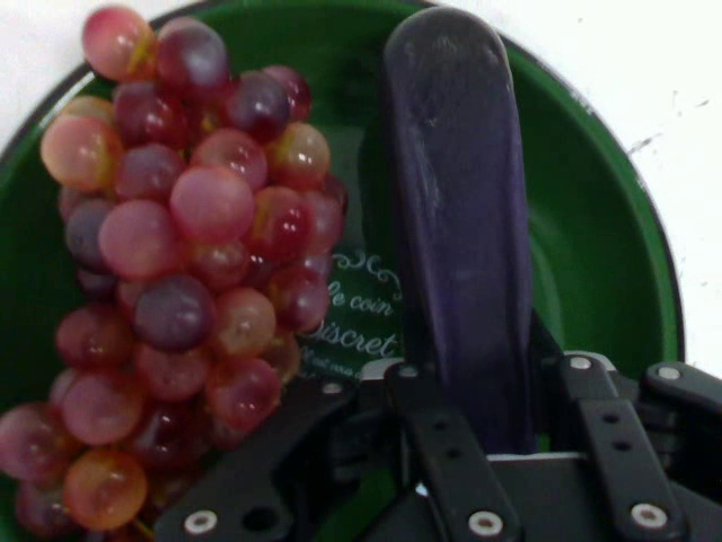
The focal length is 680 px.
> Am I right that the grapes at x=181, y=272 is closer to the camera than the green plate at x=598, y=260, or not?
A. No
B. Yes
B
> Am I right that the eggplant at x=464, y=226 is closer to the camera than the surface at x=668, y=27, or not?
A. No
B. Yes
B
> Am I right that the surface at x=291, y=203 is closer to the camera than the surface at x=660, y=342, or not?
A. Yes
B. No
A
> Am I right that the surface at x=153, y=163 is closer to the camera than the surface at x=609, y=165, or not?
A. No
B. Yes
B
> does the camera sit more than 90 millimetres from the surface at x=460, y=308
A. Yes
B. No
A
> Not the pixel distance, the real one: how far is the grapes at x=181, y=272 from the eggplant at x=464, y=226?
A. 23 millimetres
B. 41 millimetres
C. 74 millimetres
C
